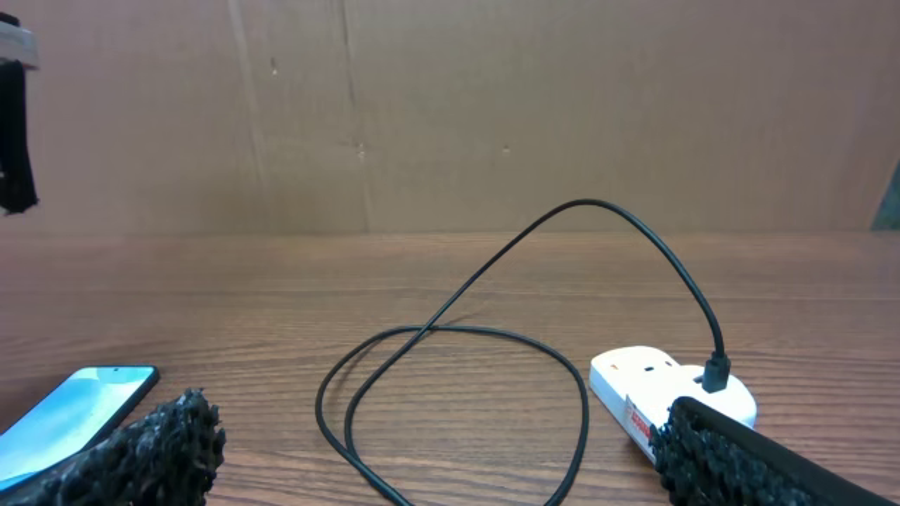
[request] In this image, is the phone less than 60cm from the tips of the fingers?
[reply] yes
